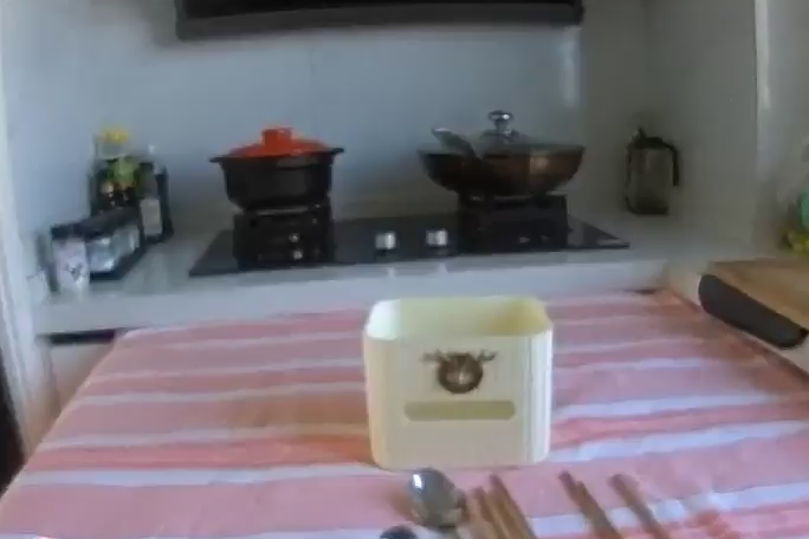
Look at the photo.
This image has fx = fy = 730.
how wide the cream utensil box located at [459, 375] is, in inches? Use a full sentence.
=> To fit around the cream utensil box located at [459, 375], the fingers should spread 6.2 inches.
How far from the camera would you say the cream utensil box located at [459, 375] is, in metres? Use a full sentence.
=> From the lens, the cream utensil box located at [459, 375] is about 0.612 metres away.
